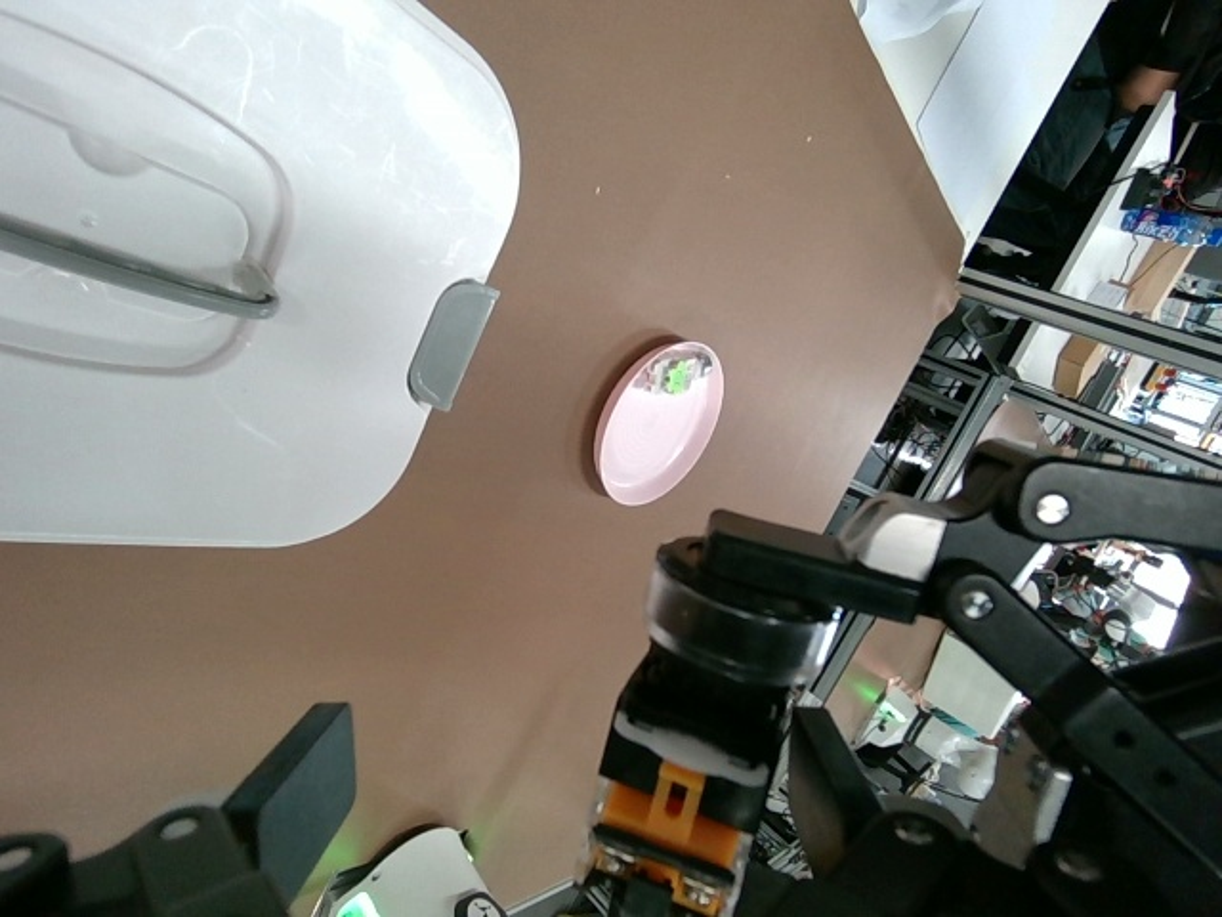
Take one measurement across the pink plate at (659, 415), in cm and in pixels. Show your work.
True size ≈ 18.1 cm
Edges: (613, 499), (701, 345)
Size in the image = √((701 - 613)² + (499 - 345)²) = 177 px
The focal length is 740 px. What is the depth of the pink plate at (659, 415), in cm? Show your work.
Depth = focal length × true size / size in the image = 740 × 18.1 / 177 = 75.7 cm
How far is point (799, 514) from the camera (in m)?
1.17
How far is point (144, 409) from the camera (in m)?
0.27
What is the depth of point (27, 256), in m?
0.23
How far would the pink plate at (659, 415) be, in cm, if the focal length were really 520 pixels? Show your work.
Depth = focal length × true size / size in the image = 520 × 18.1 / 177 = 53.2 cm
